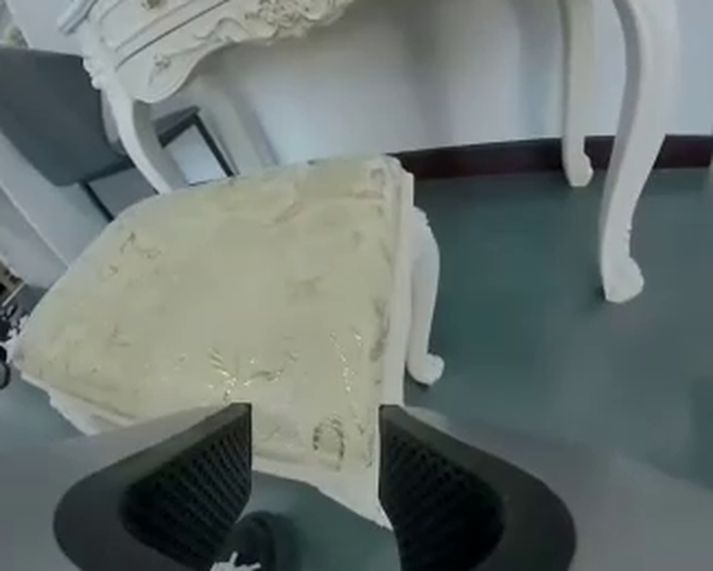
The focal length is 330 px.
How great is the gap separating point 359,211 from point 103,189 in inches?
46.29

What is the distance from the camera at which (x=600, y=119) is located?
679 mm

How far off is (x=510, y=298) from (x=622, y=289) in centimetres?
21.0

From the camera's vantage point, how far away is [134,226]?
0.301 m

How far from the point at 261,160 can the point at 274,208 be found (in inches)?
32.74

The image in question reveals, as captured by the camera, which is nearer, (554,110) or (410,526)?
(410,526)

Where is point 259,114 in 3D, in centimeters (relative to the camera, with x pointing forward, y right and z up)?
(91.6, -30.2, 53.2)

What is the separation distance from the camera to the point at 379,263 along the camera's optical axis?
0.640 ft

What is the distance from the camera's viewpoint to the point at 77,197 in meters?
0.844

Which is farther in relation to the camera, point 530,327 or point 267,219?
point 530,327

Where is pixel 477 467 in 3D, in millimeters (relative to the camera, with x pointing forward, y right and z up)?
(73, 29, -43)

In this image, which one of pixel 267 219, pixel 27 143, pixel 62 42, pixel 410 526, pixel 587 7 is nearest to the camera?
pixel 410 526

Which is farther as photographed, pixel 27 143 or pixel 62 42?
pixel 62 42

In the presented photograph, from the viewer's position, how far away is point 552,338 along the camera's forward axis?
0.562m

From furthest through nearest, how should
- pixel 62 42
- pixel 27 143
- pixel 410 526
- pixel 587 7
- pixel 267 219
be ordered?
pixel 62 42, pixel 27 143, pixel 587 7, pixel 267 219, pixel 410 526

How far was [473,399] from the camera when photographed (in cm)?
54.3

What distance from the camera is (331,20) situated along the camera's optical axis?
353 mm

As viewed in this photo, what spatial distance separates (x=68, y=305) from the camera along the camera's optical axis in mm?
243

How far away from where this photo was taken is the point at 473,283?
2.244ft

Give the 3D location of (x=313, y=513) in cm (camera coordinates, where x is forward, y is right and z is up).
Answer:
(45.8, -5.8, -34.8)

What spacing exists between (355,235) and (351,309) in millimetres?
58

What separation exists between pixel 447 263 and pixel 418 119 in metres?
0.416

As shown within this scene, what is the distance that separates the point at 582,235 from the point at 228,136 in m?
1.081
